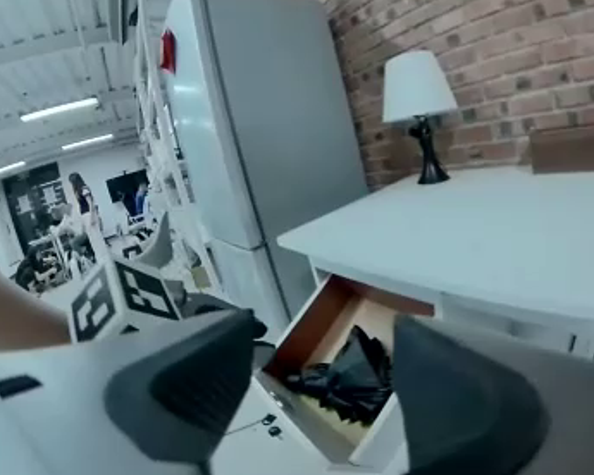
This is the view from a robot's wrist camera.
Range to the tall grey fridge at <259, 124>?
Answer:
0.710 m from the camera.
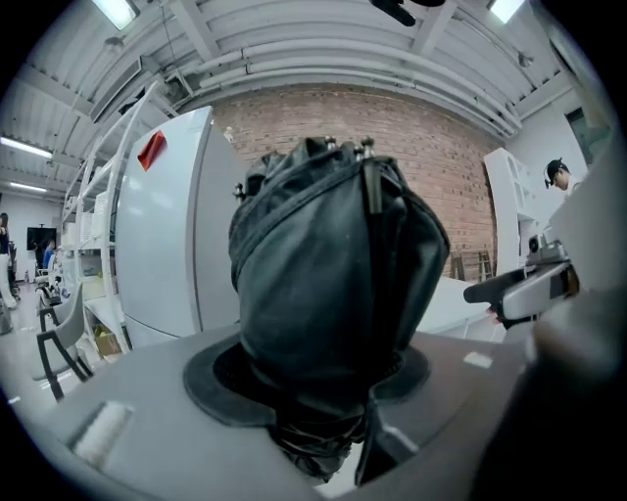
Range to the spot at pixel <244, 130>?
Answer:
0.984 m from the camera.
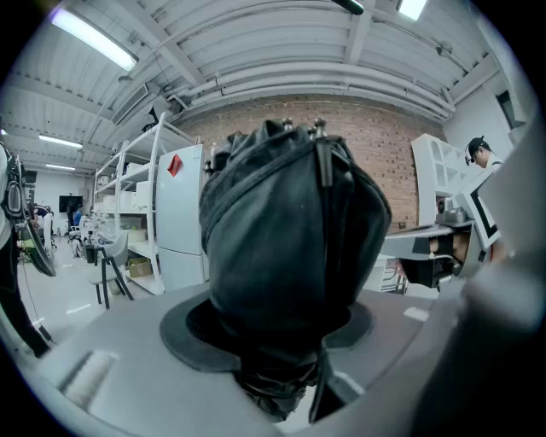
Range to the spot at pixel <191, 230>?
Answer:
0.872 m from the camera.
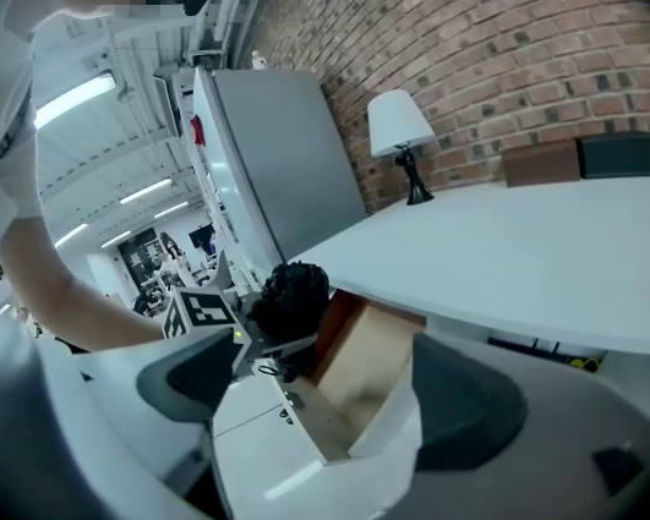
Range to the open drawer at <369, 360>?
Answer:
0.431 m from the camera.
